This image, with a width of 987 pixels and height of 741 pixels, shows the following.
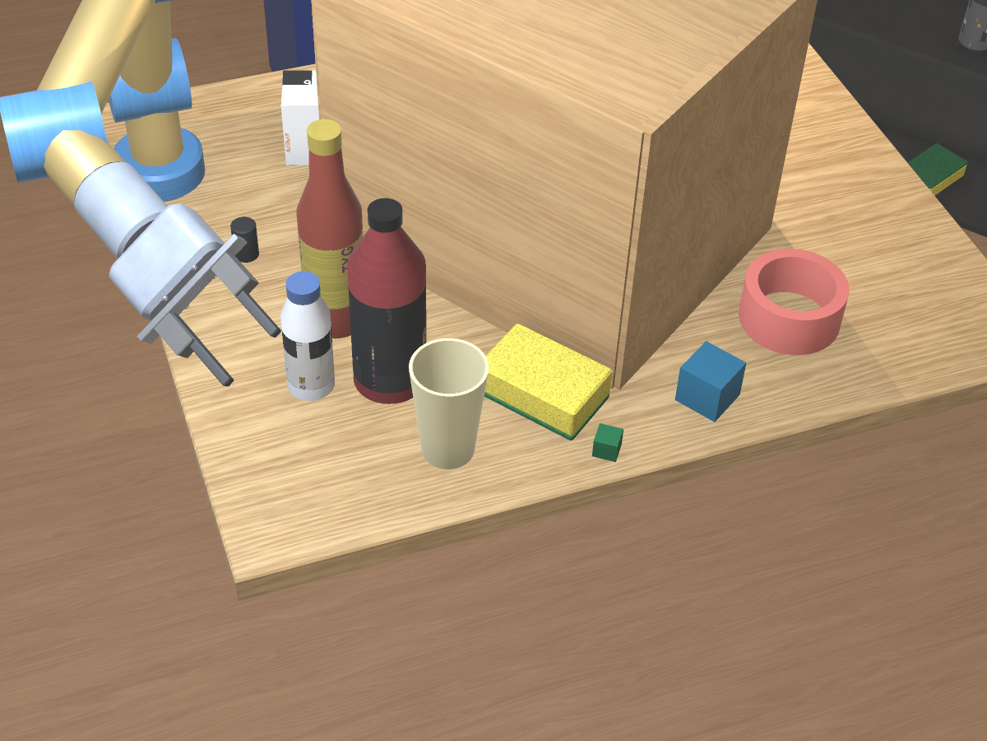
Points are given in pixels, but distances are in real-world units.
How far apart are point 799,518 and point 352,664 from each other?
72.8 centimetres

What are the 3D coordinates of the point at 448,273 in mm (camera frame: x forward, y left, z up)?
(1565, 44, 94)

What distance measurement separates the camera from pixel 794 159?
69.22 inches

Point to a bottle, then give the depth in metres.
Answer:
[307,338], 1.436 metres

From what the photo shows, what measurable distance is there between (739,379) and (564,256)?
7.99 inches

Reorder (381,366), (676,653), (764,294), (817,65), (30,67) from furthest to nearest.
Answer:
(30,67), (676,653), (817,65), (764,294), (381,366)

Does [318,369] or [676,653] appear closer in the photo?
[318,369]

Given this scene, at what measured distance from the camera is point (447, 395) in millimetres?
1358

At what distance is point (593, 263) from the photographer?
1.425 metres

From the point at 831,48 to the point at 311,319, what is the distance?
6.374 ft

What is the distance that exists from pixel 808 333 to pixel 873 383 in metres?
0.078

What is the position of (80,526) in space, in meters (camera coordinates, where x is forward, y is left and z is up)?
(2.427, 0.626, -0.236)

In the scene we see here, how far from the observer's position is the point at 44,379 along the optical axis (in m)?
2.631

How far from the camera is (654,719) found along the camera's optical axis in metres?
2.225

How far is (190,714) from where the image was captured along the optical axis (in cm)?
221.1

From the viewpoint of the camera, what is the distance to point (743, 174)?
5.009ft

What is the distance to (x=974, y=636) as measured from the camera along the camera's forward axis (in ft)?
7.654

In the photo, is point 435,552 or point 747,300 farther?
point 435,552
